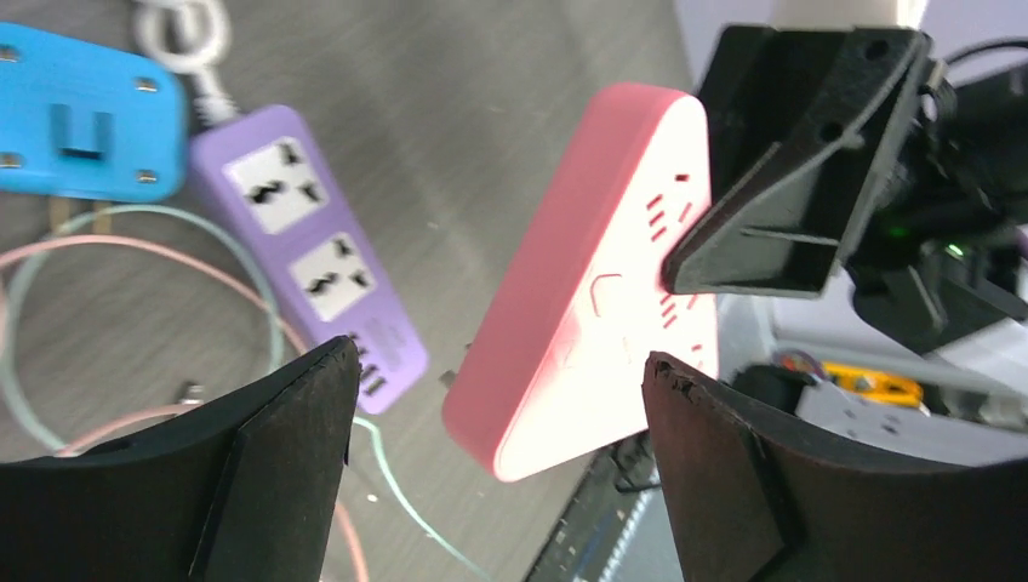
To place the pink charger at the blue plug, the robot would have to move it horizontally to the left in the image.
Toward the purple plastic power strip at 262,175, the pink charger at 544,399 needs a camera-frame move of 11.9cm left, 8.4cm up and 6.3cm forward.
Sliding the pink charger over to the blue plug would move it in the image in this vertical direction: up.
